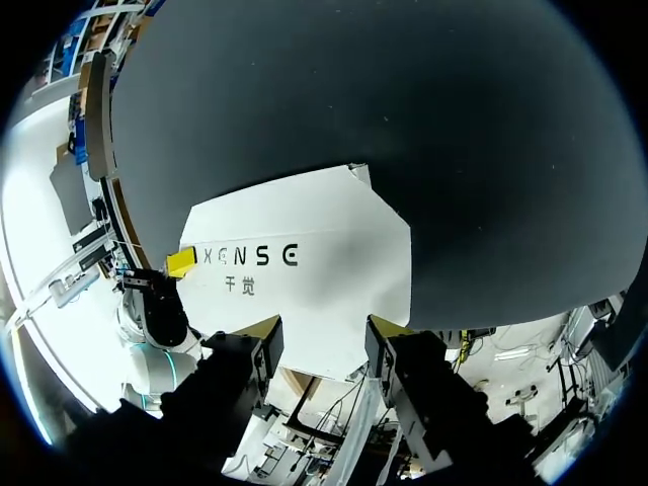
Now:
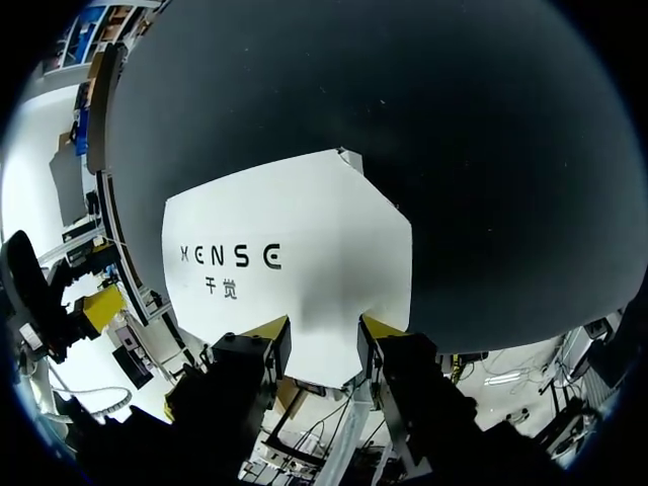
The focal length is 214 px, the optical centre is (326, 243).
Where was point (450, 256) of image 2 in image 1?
[447, 249]
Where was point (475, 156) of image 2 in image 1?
[469, 162]
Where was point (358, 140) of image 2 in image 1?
[364, 149]
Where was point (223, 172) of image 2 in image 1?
[240, 182]
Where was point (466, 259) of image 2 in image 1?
[462, 251]
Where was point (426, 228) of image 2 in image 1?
[426, 226]
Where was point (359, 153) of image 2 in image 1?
[366, 163]
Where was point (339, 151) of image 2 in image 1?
[350, 167]
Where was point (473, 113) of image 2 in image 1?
[468, 122]
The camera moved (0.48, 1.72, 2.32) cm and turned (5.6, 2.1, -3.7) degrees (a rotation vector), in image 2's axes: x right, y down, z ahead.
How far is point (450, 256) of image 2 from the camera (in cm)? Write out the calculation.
In image 1: (447, 249)
Lens distortion: too large to triangulate
Depth by eye ≈ 13.6 cm
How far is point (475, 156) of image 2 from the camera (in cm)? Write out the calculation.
In image 1: (469, 162)
Lens distortion: too large to triangulate
Depth by eye ≈ 10.7 cm
